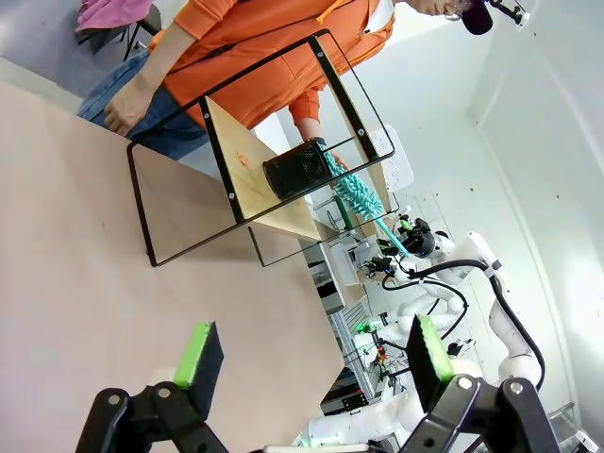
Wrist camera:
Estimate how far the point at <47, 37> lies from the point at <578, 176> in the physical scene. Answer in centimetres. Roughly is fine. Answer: about 363 cm
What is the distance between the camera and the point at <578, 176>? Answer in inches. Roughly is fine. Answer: about 76 in
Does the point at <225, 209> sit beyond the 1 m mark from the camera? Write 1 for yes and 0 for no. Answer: 0
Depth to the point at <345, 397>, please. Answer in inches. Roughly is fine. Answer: about 77 in
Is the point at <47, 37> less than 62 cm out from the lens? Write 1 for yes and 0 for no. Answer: 0
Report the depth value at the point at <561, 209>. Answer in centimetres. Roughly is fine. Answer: about 237 cm
